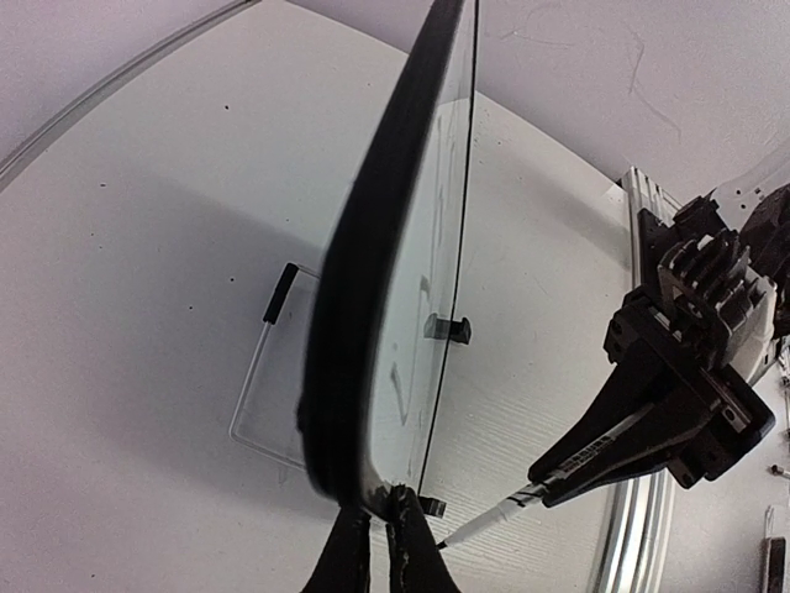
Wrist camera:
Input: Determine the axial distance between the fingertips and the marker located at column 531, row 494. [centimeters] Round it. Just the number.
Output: 5
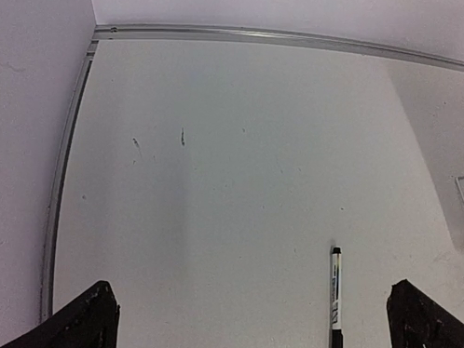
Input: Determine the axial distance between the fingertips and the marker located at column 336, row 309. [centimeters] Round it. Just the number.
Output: 15
